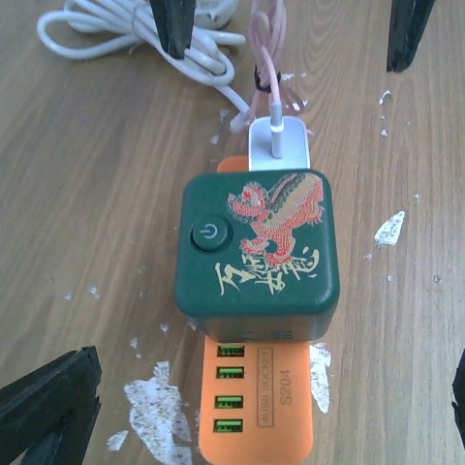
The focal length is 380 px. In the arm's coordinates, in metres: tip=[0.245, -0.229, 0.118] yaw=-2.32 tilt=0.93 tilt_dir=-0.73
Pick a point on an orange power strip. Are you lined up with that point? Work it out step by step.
Orange power strip: at (257, 394)
Spot straight below the gripper: (279, 398)
Error right in the picture ≈ -0.010 m
Error up in the picture ≈ 0.002 m
Picture right, in the arm's axes = (cos(yaw), sin(yaw)) = (cos(-2.32), sin(-2.32)) = (-0.681, -0.732)
Picture up, in the arm's axes = (-sin(yaw), cos(yaw)) = (0.732, -0.681)
Move = error right × picture right + error up × picture up = -0.010 × (-0.681, -0.732) + 0.002 × (0.732, -0.681) = (0.008, 0.006) m
New position = tip + move = (0.245, -0.229) + (0.008, 0.006) = (0.253, -0.223) m
Length of the move = √(0.008² + 0.006²) = 0.010 m
Lined up (within 0.02 m)? 0.010 < 0.02, so yes
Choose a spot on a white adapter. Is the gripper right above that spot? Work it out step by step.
White adapter: at (291, 149)
Spot straight below the gripper: (279, 398)
Error right in the picture ≈ 0.007 m
Error up in the picture ≈ 0.101 m
Picture right, in the arm's axes = (cos(yaw), sin(yaw)) = (cos(-2.32), sin(-2.32)) = (-0.681, -0.732)
Picture up, in the arm's axes = (-sin(yaw), cos(yaw)) = (0.732, -0.681)
Move = error right × picture right + error up × picture up = 0.007 × (-0.681, -0.732) + 0.101 × (0.732, -0.681) = (0.069, -0.074) m
New position = tip + move = (0.245, -0.229) + (0.069, -0.074) = (0.314, -0.303) m
Length of the move = √(0.069² + (-0.074)²) = 0.101 m
Lined up (within 0.02 m)? 0.101 ≥ 0.02, so no
